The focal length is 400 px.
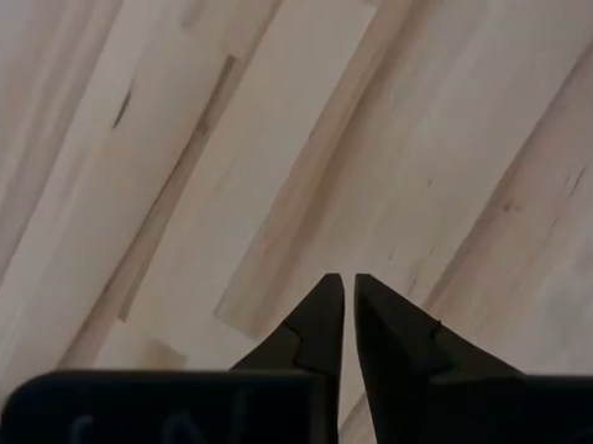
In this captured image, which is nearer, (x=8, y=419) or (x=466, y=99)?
(x=8, y=419)

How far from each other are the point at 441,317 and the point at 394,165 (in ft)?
0.273

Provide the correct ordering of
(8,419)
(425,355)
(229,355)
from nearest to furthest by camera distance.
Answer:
(8,419), (425,355), (229,355)

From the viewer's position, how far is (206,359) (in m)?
0.223

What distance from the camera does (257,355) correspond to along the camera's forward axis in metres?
0.065

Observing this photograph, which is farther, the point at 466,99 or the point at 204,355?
the point at 204,355

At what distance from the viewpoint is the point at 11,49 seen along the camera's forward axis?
209mm

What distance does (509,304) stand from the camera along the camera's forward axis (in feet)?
0.659

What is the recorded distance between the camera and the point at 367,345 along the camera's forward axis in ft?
0.286

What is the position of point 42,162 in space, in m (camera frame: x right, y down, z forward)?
(-0.134, -0.032, 0.216)

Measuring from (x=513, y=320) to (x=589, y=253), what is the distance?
1.97 inches

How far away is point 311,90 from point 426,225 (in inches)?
3.47

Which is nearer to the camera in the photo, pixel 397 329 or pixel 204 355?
pixel 397 329

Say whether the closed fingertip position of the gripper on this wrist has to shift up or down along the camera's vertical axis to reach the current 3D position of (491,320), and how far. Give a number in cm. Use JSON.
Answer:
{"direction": "down", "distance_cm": 3.1}

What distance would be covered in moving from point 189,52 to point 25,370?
0.203 meters

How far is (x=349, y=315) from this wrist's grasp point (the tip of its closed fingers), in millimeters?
107

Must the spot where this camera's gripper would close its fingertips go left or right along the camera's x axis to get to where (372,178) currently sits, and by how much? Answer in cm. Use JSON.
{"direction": "right", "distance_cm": 2.4}

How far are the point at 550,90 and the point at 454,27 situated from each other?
0.180ft

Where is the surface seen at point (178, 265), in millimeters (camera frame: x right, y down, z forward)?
(-63, 24, 216)

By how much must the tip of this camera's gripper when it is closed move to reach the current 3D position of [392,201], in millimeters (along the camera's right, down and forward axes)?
(34, -30, 91)

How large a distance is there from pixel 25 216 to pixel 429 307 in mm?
223

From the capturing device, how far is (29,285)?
0.745ft

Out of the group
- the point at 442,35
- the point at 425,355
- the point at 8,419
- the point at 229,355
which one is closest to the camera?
the point at 8,419

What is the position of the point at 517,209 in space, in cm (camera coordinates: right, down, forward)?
(11.0, -0.6, 19.4)

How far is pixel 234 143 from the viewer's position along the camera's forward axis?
204 mm

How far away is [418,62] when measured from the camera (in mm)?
189

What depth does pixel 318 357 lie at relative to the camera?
63mm
